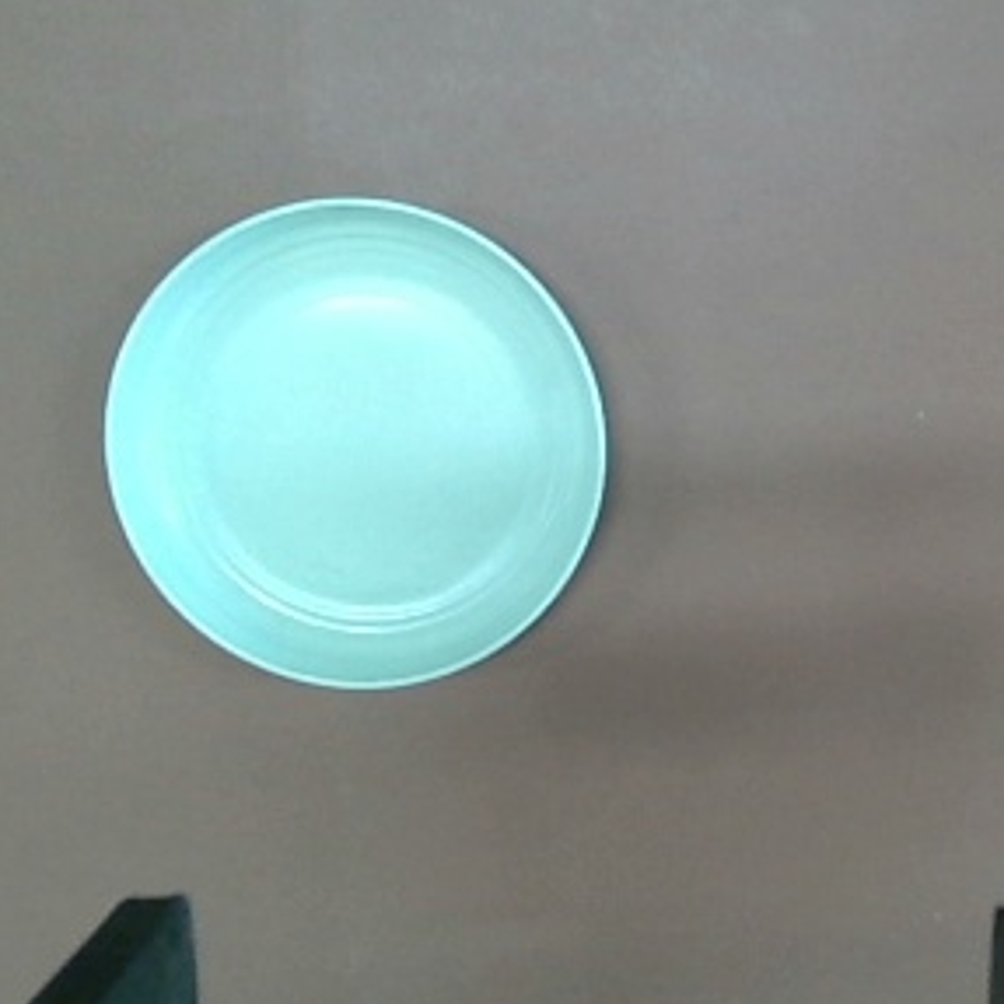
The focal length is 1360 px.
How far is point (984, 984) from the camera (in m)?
0.607
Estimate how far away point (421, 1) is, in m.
0.538
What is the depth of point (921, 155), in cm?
55.1
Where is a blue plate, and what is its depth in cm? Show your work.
Position in the image: (355, 435)
Edges: (106, 444), (603, 444)
Apparent span = 603 - 106 = 497 px
True span ≈ 19.8 cm
Distance = focal length × true span / apparent span = 1360 × 19.8 / 497 = 54.2 cm
